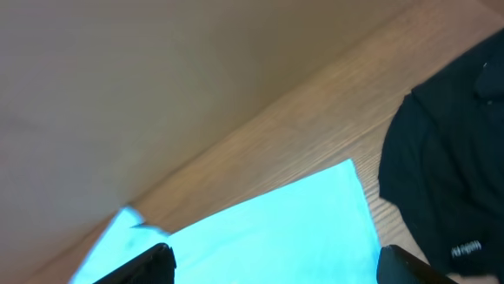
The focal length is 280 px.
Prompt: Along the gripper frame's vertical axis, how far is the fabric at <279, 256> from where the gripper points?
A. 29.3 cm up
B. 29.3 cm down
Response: B

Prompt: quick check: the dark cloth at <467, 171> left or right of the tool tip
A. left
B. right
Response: B

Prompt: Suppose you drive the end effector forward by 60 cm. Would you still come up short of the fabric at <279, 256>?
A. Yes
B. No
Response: B

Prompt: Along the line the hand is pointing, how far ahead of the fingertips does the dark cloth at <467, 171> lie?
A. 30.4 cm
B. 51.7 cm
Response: A

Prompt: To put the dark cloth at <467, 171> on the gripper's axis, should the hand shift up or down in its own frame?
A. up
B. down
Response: B

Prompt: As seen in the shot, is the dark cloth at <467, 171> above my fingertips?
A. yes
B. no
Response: A

